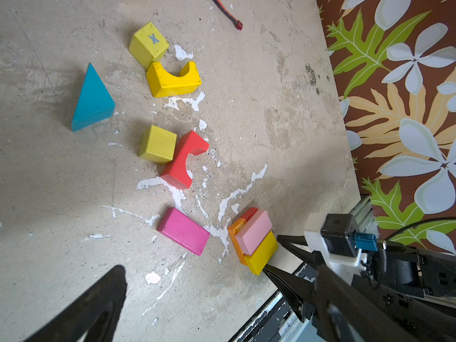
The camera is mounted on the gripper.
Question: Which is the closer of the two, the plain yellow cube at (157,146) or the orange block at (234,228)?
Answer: plain yellow cube

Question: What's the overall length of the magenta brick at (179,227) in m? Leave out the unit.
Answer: 0.062

